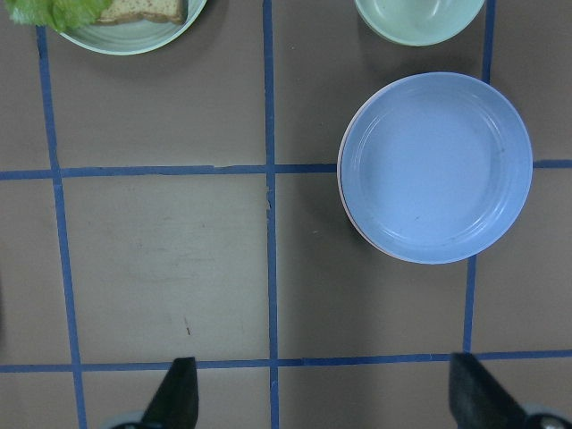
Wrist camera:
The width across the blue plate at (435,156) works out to 0.209 meters.
